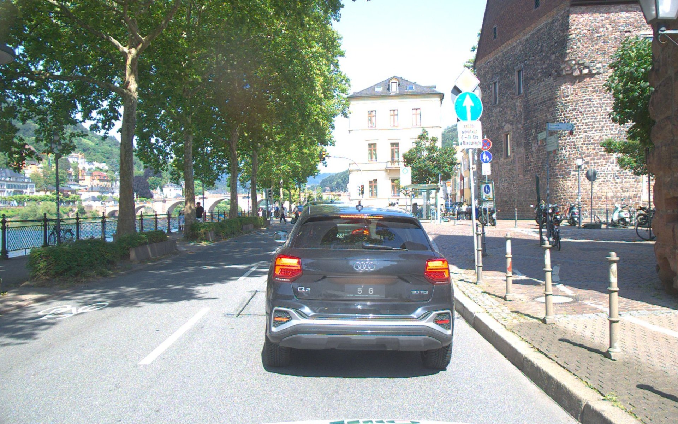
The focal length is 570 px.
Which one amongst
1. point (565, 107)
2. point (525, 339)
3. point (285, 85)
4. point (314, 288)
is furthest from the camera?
point (565, 107)

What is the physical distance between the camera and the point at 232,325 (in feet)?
23.9

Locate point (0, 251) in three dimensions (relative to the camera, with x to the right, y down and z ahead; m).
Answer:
(-6.20, 0.73, 10.28)

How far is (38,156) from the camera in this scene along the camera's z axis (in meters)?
21.4

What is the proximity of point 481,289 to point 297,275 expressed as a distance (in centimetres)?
485

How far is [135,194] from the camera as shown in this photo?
736 inches

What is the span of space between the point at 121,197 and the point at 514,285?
14.4m

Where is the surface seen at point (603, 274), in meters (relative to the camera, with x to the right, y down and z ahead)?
(4.62, 1.11, 10.18)

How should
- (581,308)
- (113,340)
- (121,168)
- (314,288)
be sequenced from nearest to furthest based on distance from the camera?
(314,288) < (113,340) < (581,308) < (121,168)

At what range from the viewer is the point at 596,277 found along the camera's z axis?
9.80 m

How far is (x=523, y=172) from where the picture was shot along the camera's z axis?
45.7 meters

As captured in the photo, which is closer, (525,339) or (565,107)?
(525,339)

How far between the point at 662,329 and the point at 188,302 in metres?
6.60

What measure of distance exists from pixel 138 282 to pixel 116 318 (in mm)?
4369

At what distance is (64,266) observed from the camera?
12094 mm

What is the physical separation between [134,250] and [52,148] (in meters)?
7.86

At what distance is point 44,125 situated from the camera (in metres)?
22.2

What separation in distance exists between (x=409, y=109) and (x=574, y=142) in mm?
30951

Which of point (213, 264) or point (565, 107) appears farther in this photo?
point (565, 107)

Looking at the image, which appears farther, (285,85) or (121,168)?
(285,85)

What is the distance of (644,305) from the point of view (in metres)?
7.13

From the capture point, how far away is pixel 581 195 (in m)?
31.7

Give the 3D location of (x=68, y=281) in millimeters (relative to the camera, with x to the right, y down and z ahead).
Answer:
(-5862, 1477, 12094)
